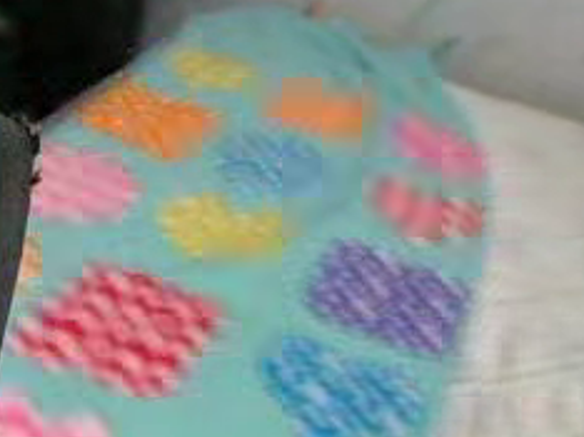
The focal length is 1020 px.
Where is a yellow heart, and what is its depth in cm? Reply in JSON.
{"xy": [208, 228], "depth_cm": 93.3}
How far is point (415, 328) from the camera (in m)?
0.86
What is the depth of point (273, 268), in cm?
89.6
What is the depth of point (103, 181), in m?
0.97
